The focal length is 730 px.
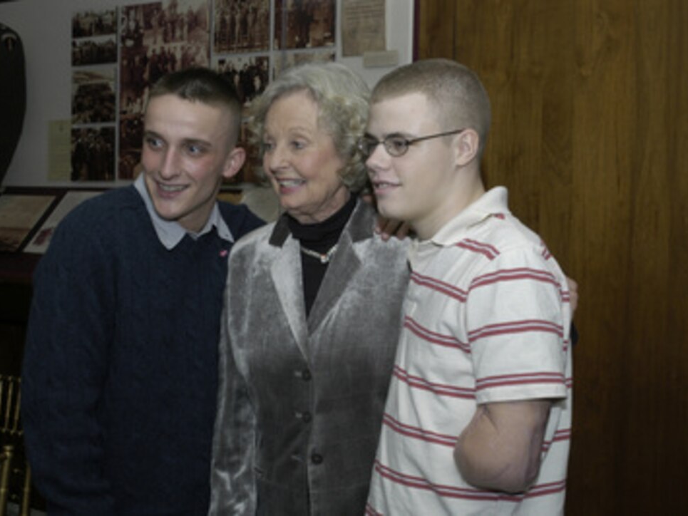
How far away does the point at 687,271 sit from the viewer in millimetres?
2448

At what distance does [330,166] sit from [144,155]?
18.0 inches

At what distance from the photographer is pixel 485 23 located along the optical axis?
9.18 ft

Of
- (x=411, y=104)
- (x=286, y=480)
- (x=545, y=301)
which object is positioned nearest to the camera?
(x=545, y=301)

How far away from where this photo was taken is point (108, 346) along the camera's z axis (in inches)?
62.7

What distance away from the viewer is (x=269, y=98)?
1.69 m

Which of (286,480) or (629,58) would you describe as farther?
(629,58)

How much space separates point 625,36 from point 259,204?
1687 millimetres

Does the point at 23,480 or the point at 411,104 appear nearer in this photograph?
the point at 411,104

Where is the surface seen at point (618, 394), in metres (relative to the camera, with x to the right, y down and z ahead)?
(0.97, 0.48, 2.56)

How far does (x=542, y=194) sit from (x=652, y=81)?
54 cm

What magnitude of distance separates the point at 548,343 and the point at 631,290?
63.7 inches

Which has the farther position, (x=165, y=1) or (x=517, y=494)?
(x=165, y=1)

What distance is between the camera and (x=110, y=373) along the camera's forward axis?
1.60 m

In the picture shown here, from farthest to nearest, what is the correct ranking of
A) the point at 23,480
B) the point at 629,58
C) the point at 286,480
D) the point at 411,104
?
the point at 23,480 → the point at 629,58 → the point at 286,480 → the point at 411,104

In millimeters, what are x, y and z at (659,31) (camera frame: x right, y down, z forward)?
(1082, -775, 2472)

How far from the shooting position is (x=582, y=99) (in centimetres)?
262

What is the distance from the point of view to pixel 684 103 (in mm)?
2442

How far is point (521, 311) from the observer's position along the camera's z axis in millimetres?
1083

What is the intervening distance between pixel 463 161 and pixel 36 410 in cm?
100

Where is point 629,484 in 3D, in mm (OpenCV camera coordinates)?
(1003, 799, 2540)

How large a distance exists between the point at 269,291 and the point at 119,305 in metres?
0.33

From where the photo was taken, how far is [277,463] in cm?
165
